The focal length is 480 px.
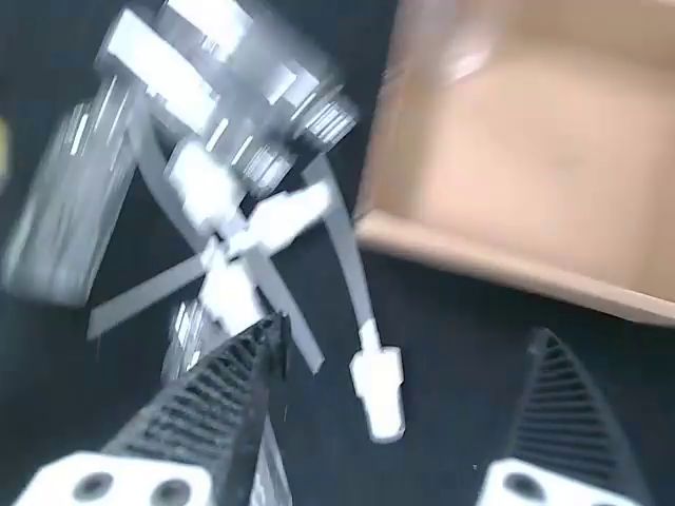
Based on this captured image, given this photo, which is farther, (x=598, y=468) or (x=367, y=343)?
(x=367, y=343)

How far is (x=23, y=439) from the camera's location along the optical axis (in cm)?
25.8

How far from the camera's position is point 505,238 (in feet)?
0.843

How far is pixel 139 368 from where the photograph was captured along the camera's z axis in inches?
10.15

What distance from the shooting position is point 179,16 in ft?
0.837

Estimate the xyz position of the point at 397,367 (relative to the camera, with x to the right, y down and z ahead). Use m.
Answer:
(0.034, 0.062, 0.249)

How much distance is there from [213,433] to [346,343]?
0.171 m

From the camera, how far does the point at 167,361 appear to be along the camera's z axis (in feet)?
0.844

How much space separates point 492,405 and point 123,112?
25.3 centimetres

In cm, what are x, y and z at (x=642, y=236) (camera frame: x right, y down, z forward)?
(16.3, -0.6, 25.2)

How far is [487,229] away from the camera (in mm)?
257

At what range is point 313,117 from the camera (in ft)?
0.845

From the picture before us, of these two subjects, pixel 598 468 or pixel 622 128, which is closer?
pixel 598 468

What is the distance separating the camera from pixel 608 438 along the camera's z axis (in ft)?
0.276

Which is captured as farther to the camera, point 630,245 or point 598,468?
point 630,245

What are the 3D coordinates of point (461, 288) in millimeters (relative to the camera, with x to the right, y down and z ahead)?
(70, 22, 258)

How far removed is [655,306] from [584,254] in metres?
0.060

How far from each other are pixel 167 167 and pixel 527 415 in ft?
0.738

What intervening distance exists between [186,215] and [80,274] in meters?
0.065

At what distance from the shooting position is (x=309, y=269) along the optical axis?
257 mm
